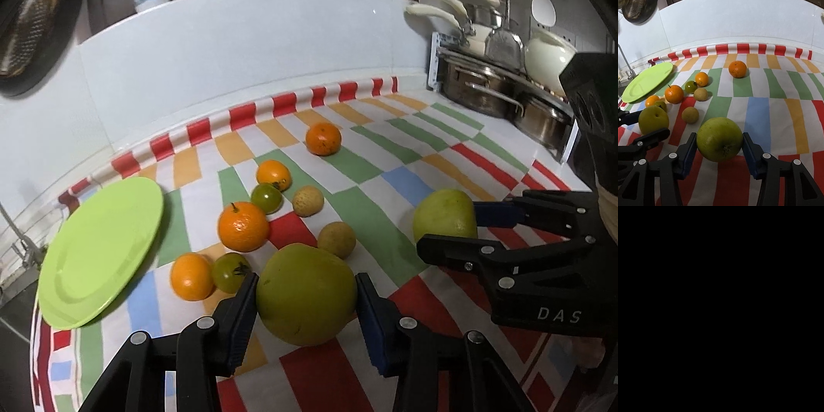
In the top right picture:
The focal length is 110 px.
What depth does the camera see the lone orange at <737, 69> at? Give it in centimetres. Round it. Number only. 23
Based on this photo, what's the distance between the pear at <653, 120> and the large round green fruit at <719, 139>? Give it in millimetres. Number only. 94
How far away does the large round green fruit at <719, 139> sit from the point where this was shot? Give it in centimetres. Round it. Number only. 9
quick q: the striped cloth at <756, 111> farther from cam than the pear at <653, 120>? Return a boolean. True
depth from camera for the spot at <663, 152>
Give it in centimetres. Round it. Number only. 14
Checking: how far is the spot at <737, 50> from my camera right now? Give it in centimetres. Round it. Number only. 35
